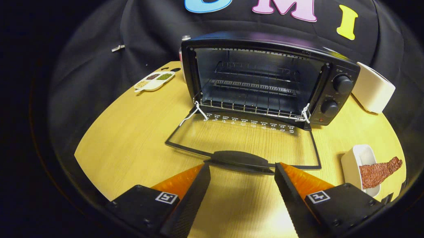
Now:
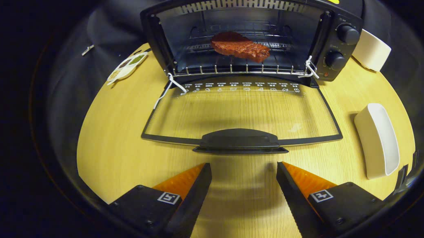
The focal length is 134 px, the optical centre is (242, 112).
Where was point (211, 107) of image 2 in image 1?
[223, 134]
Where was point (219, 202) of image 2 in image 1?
[212, 206]
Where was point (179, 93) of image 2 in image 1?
[201, 118]
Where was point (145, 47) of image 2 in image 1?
[172, 65]
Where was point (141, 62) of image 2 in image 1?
[168, 81]
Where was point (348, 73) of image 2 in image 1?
[346, 115]
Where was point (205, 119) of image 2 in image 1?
[217, 143]
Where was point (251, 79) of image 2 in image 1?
[257, 118]
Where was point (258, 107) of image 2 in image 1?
[260, 140]
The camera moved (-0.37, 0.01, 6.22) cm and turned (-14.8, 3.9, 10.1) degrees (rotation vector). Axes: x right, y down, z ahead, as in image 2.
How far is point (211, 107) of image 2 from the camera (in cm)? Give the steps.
Match in image 1: (223, 134)
Lens distortion: small
With the camera's turn undone = (223, 134) rotated by (14.8, -3.9, -10.1) degrees = (215, 103)
Shift in x = 215 − 211 = 4 px, too small to triangulate
Estimated depth ≈ 22.4 cm
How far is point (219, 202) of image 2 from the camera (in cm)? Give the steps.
Match in image 1: (212, 206)
Lens distortion: too large to triangulate
Estimated depth ≈ 13.4 cm
